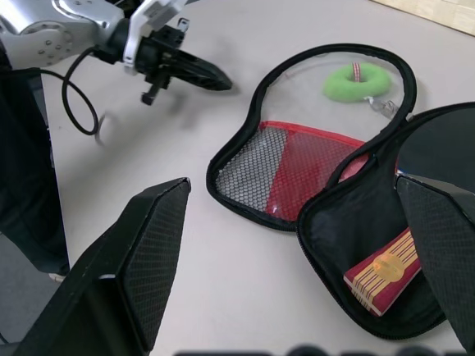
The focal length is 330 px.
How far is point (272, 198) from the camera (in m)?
0.289
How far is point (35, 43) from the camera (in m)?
0.302
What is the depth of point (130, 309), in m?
0.063
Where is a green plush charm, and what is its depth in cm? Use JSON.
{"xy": [356, 81], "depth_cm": 37.4}
